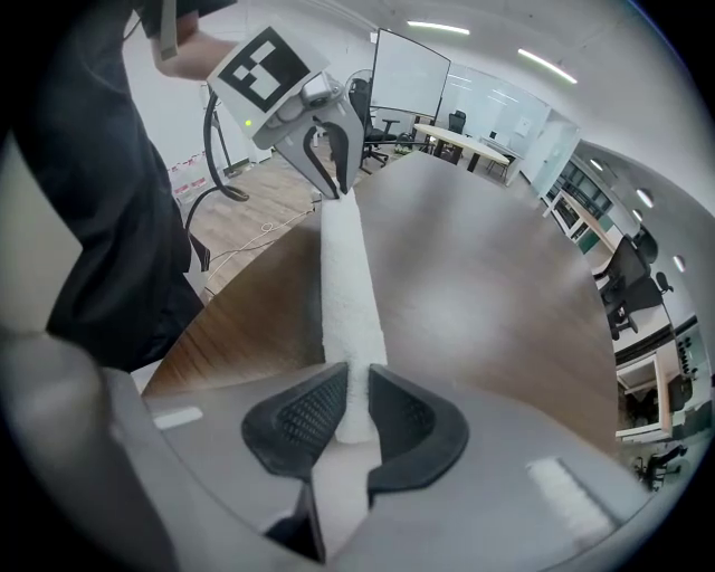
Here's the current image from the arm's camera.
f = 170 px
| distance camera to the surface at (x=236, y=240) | 1.192 m |
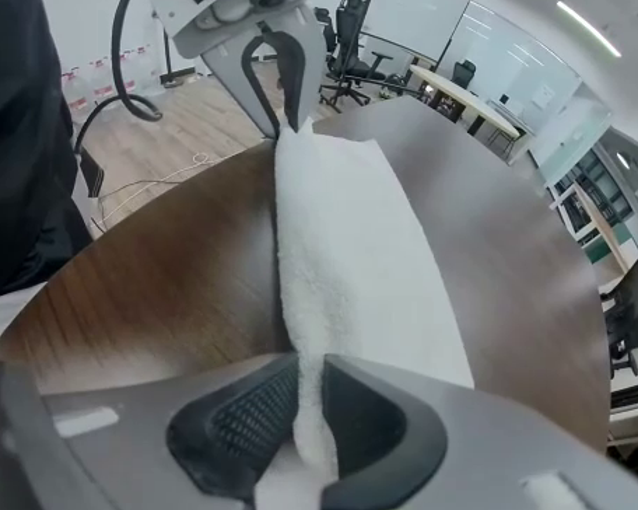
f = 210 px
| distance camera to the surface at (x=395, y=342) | 0.129 m |
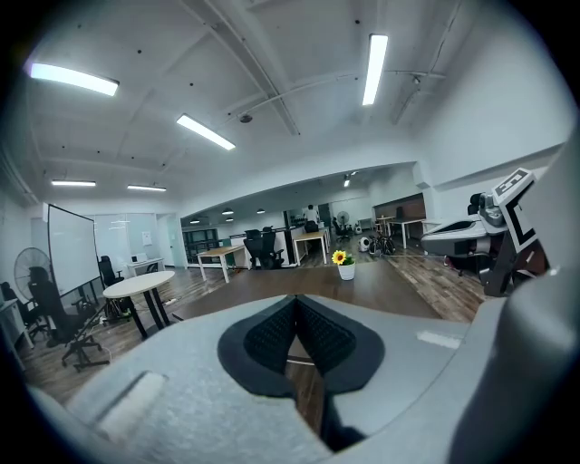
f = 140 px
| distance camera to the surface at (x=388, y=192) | 4.557 m |
